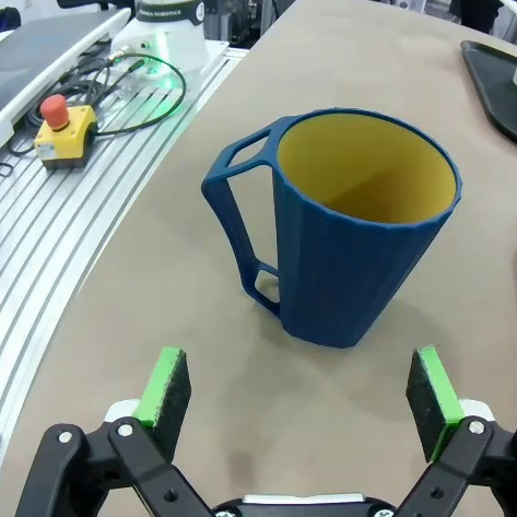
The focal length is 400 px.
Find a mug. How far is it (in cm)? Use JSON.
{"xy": [366, 189], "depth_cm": 20.1}
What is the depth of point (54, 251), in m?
0.42
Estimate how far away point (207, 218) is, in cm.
28.7
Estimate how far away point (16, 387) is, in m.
0.31
